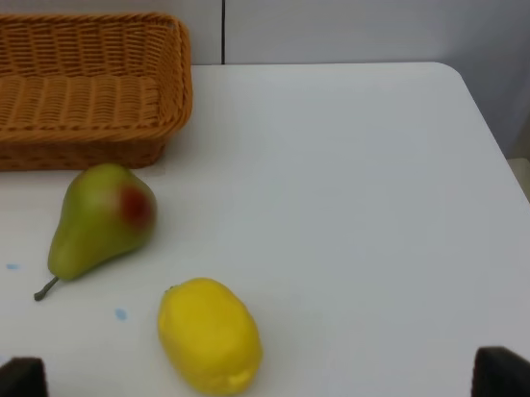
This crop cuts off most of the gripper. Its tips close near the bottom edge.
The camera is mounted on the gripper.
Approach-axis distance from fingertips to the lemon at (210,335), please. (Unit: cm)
That'd be 21.2 cm.

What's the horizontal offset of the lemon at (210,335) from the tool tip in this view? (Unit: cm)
2.3 cm left or so.

